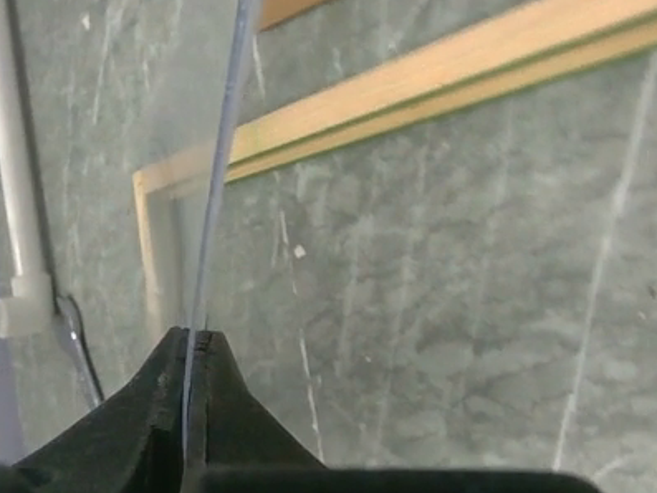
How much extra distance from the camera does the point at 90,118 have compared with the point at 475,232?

By about 228 millimetres.

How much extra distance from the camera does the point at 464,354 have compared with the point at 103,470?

By about 204 millimetres.

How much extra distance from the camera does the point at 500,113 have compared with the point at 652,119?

By about 35 millimetres.

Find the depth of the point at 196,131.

I'd say 392 millimetres.

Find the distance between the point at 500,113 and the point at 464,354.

Close to 89 millimetres.

